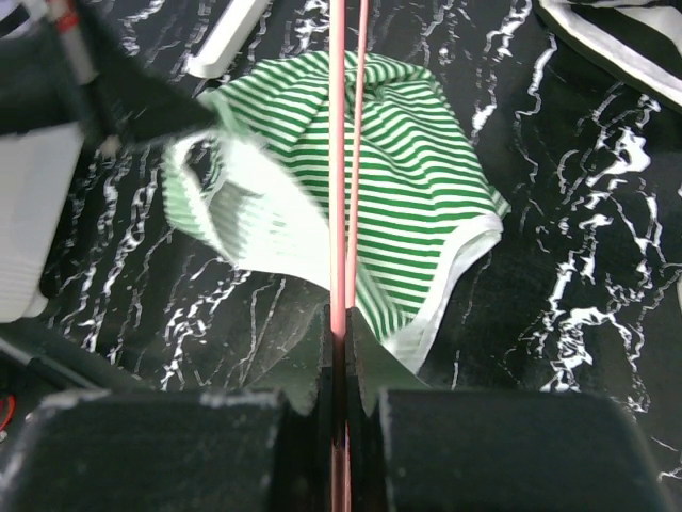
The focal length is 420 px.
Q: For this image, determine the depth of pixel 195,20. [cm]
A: Roughly 53.1cm.
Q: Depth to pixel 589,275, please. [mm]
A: 326mm or so.
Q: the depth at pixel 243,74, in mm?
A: The depth is 485mm.
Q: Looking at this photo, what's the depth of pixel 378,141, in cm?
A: 35.4cm from the camera.
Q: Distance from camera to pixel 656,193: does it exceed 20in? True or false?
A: False.
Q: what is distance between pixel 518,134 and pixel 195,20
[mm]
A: Best guess: 430mm.
